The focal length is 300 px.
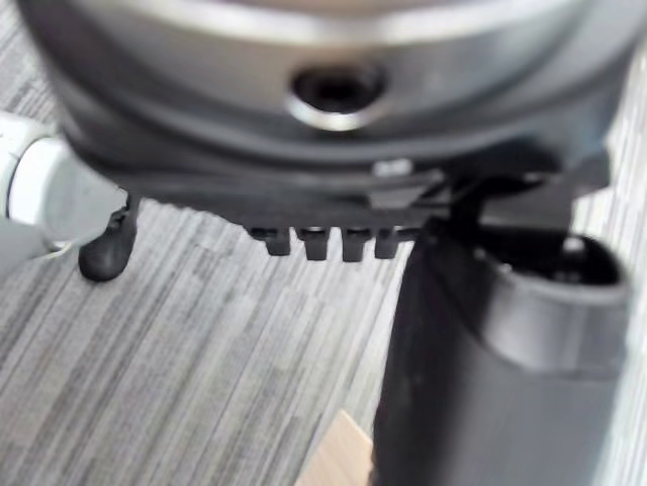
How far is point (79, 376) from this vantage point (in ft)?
1.382

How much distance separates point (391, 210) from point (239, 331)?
18.75 inches

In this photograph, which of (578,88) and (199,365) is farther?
(199,365)

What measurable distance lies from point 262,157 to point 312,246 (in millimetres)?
76

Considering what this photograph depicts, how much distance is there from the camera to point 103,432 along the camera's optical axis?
435 millimetres

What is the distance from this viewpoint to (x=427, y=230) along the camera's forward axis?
6.4 centimetres

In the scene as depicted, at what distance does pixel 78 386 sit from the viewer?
0.421 m

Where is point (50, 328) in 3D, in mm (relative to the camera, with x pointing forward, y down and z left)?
(407, 85, 387)

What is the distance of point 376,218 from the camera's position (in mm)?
74

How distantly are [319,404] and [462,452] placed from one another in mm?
553

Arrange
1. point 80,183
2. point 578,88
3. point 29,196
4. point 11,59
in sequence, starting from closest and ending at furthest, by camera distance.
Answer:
point 578,88, point 29,196, point 80,183, point 11,59

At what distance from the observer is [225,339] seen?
48.7cm

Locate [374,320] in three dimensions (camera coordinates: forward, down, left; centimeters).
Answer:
(58.4, 10.9, -7.7)

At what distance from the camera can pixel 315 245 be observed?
124 mm

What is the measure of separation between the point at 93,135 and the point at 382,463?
8.2cm

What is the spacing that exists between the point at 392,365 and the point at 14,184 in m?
0.277

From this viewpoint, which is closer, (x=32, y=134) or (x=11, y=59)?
(x=32, y=134)

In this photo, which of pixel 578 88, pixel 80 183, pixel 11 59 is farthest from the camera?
pixel 11 59

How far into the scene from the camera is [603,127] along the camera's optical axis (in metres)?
0.049

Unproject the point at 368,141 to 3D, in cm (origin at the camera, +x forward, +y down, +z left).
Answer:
(4.8, -2.0, -0.5)

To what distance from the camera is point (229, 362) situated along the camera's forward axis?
49.2 cm

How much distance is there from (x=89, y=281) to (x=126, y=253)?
0.060 meters

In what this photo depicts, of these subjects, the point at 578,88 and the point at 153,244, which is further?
the point at 153,244
